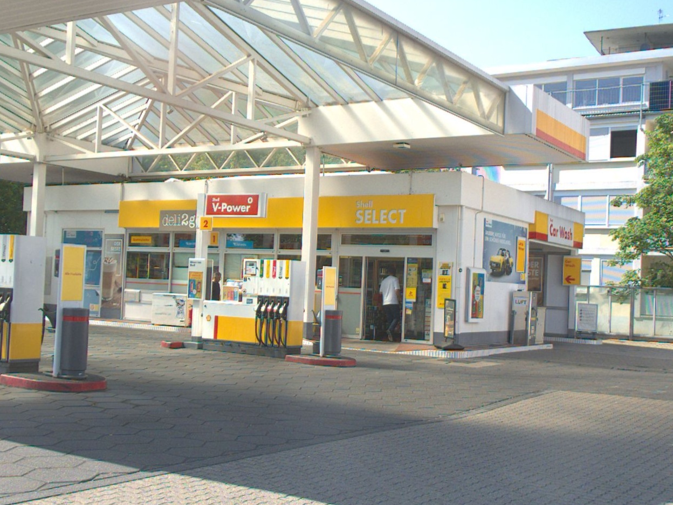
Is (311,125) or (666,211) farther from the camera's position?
(666,211)

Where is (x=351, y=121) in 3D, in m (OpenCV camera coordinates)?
(0.38, -3.19, 22.32)

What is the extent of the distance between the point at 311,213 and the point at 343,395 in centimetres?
1072

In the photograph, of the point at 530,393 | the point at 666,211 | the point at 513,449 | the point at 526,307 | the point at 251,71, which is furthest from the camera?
the point at 666,211

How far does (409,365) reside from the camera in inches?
693

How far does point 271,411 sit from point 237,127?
50.2ft

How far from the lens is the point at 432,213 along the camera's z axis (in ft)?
71.8

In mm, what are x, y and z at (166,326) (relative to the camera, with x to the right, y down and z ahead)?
(-4921, 2029, 25230)

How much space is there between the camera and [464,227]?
21.9 m

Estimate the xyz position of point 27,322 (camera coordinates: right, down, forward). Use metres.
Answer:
(-4.39, 0.95, 12.36)

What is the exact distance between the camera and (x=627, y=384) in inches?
610

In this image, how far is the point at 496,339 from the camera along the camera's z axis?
2414 cm

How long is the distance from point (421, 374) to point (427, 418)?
5.15m

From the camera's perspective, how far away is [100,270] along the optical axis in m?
28.7

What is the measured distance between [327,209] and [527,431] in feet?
46.8

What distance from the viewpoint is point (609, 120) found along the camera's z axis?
38.2 m

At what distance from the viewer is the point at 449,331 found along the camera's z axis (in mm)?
21244

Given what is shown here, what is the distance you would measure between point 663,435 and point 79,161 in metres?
24.2

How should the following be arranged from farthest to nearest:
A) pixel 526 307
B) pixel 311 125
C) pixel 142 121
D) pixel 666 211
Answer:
pixel 666 211 > pixel 142 121 > pixel 526 307 > pixel 311 125

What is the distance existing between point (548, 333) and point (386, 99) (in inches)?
488

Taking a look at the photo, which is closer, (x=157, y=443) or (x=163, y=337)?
(x=157, y=443)

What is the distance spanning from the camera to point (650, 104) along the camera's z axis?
36.8m

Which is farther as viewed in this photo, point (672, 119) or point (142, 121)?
point (672, 119)
